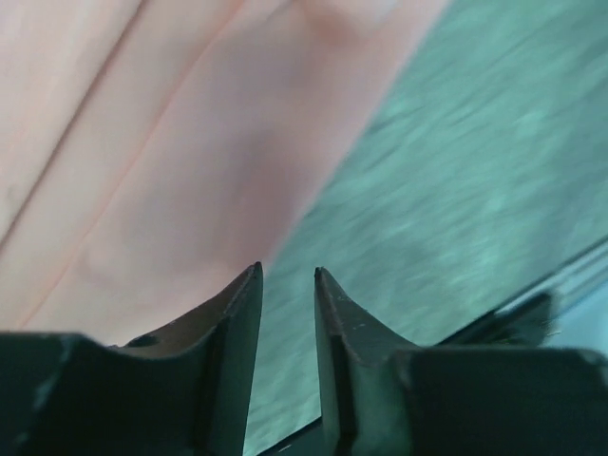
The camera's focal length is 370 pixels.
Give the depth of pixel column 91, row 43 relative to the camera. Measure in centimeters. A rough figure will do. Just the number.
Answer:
13
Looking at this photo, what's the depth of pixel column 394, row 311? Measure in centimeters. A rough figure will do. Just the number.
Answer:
27
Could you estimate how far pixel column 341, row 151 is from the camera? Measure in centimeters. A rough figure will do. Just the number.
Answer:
20
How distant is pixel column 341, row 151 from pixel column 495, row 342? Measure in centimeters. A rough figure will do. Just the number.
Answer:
27
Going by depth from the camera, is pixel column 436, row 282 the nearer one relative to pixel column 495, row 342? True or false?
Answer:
True
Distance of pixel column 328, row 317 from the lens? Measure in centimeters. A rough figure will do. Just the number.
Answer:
9
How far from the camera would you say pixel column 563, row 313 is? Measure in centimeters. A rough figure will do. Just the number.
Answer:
43
